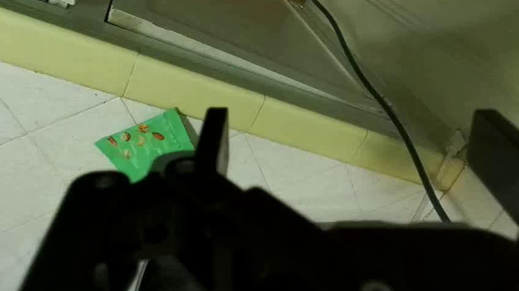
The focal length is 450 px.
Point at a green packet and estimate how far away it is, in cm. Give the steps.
Position in the image: (157, 137)
Edge pixels: (112, 163), (186, 130)
Size in the image = √((186 - 112)² + (163 - 130)²) = 81 px
Real size ≈ 9.8 cm
Depth = focal length × real size / size in the image = 450 × 9.8 / 81 = 54.4 cm
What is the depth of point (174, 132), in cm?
51.0
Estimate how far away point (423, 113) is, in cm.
77.8
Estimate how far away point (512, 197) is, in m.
0.13
